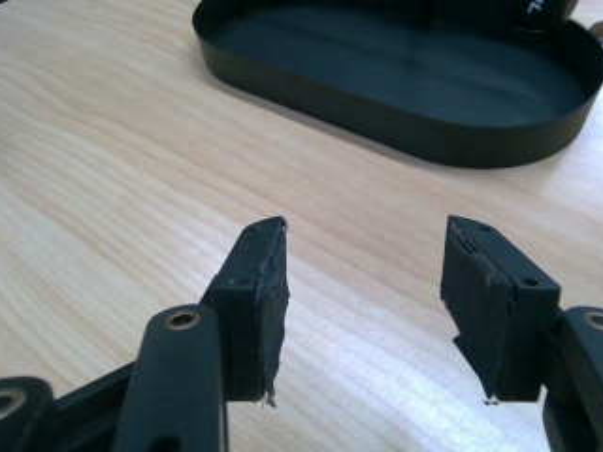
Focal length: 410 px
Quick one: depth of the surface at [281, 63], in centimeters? 31.5 centimeters
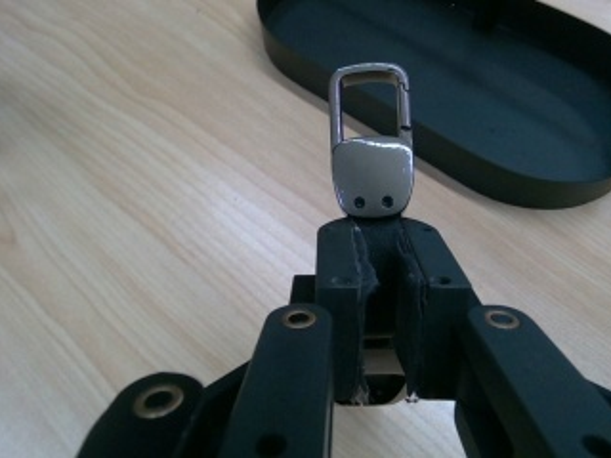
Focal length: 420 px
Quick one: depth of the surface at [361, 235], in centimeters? 10.8 centimeters
